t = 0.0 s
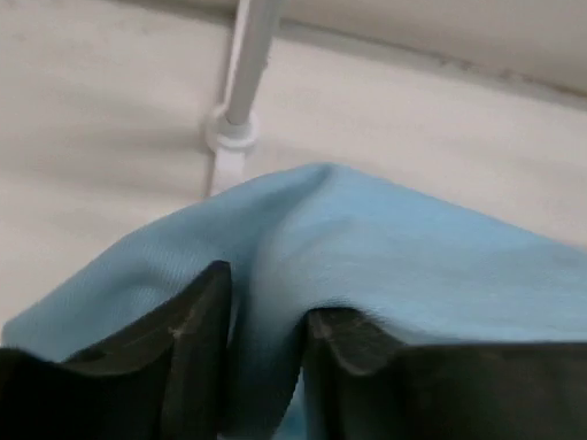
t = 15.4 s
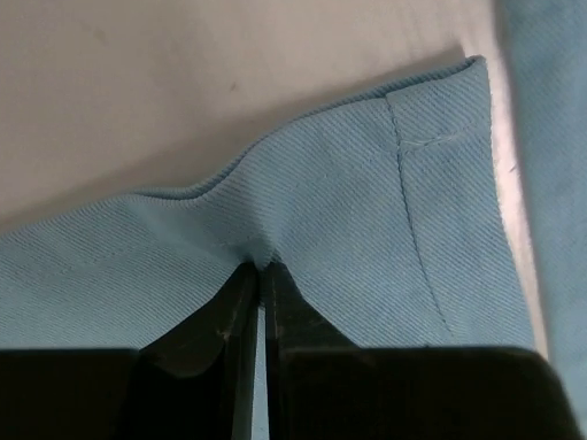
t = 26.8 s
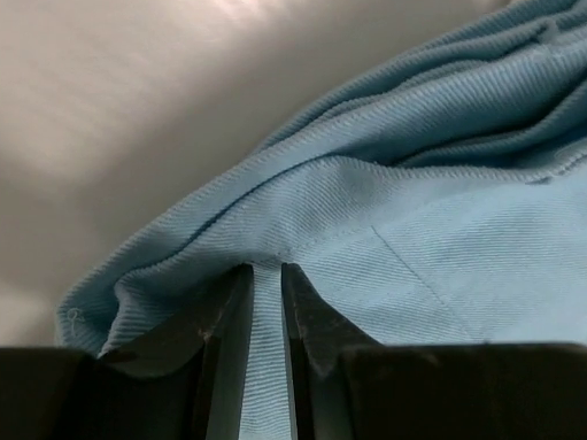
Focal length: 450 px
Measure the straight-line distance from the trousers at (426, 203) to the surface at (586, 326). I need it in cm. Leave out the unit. 20.2
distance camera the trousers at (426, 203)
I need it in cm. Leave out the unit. 16.1
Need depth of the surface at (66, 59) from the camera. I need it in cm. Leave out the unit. 9.8
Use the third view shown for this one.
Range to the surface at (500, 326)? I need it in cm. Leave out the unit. 22.9
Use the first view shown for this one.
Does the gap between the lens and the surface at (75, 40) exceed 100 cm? no
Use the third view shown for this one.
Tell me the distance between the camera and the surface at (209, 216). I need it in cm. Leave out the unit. 12.6
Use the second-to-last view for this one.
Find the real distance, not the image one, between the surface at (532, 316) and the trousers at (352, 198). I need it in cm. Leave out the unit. 8.1
